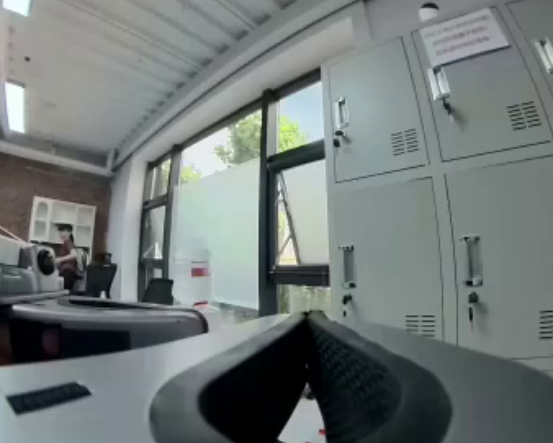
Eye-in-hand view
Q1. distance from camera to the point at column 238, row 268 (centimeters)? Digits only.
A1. 204.4

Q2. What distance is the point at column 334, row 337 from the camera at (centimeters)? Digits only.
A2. 9.0

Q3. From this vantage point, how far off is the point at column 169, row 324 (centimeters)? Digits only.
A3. 12.8

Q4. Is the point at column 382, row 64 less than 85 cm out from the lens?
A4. Yes

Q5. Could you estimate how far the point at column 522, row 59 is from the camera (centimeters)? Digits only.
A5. 33.1

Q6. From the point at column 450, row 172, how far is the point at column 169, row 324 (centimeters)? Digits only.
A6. 58.1

